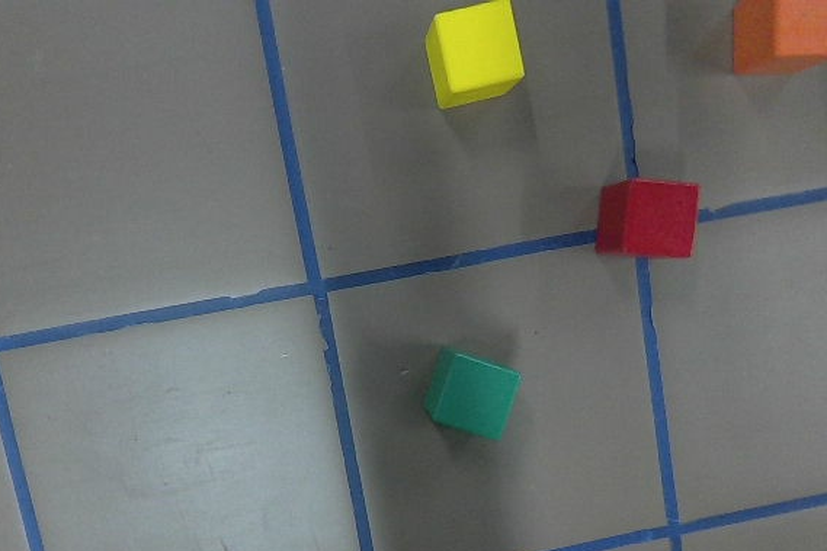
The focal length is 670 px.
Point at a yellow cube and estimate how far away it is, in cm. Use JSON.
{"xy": [473, 47], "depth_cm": 42.6}
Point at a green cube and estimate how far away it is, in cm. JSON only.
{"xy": [473, 391], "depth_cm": 45.2}
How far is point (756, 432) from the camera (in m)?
0.525
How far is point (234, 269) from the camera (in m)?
0.482
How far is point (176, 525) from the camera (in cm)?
50.3
